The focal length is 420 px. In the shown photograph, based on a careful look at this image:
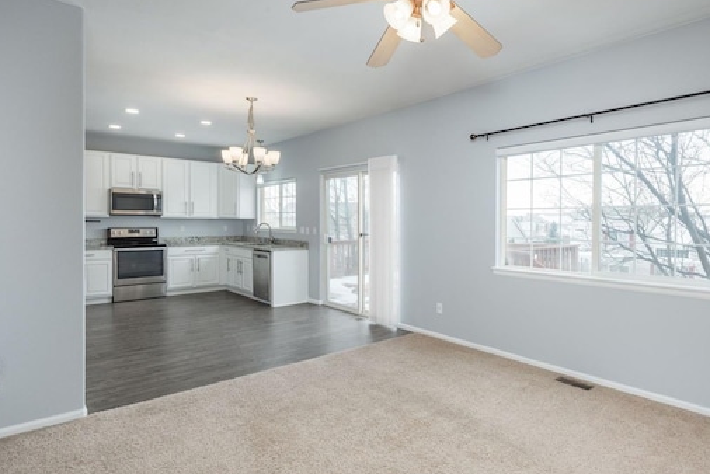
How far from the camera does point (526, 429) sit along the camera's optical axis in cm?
255

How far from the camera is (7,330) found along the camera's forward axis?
267cm

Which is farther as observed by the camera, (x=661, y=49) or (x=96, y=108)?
(x=96, y=108)

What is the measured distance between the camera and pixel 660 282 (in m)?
2.88

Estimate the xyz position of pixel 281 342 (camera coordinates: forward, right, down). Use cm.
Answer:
(451, -76, 112)

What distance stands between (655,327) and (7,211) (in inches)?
170

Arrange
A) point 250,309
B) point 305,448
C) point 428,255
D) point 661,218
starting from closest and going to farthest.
point 305,448 → point 661,218 → point 428,255 → point 250,309

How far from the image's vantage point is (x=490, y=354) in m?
3.97

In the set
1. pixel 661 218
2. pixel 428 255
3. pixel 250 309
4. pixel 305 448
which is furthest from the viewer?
pixel 250 309

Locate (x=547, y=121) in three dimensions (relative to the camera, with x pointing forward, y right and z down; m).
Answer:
(3.47, 1.68, -1.01)

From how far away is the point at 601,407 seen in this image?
2801 millimetres

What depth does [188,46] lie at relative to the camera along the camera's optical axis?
3.35m

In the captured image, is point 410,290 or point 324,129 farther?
point 324,129

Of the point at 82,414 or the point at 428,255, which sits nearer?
the point at 82,414

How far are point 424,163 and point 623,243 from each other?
2.23 m

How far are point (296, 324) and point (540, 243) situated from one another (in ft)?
10.1

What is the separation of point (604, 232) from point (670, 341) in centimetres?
91

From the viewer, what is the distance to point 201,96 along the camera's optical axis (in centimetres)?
465

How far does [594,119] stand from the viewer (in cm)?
317

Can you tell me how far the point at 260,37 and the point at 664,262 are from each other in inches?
135

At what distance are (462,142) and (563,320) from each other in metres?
1.99

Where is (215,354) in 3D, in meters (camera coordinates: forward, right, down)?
(4.19, -1.34, 1.13)

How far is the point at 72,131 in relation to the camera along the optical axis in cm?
282
